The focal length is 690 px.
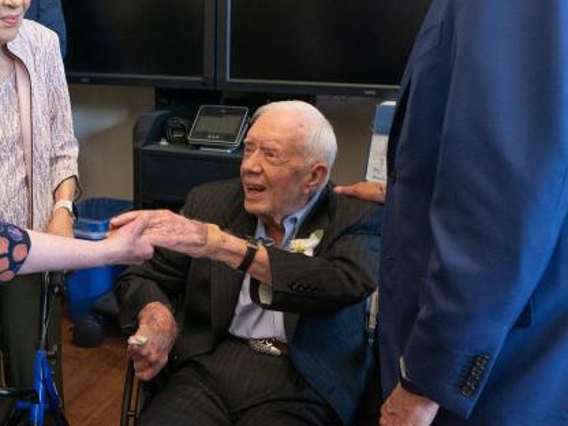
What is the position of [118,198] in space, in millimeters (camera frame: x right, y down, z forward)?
(-877, -72, 3564)

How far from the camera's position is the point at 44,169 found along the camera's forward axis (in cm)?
177

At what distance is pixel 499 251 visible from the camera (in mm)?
914

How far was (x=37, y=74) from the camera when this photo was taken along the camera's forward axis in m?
1.72

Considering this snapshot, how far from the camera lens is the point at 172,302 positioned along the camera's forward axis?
1857 mm

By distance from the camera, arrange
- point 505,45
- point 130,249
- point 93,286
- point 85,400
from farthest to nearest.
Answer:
point 93,286, point 85,400, point 130,249, point 505,45

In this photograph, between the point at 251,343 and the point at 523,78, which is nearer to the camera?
the point at 523,78

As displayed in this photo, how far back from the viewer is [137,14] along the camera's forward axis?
287 cm

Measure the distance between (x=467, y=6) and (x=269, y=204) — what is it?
2.97ft

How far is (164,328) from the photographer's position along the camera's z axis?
1680 millimetres

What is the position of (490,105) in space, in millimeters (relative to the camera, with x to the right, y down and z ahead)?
(237, -130, 872)

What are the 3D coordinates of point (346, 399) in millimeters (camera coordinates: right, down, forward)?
(125, 409, 1640)

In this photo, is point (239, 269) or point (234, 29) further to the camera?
point (234, 29)

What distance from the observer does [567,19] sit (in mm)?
844

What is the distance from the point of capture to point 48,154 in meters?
1.78

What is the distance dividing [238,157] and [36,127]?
1.08 metres

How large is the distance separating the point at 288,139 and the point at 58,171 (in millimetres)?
655

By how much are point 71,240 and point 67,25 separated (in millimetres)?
2131

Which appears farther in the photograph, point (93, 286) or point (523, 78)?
point (93, 286)

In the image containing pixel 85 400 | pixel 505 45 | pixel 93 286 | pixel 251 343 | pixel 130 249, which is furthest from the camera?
pixel 93 286

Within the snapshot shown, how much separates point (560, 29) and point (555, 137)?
123 mm

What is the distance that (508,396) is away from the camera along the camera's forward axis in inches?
40.5

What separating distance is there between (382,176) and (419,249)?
138 centimetres
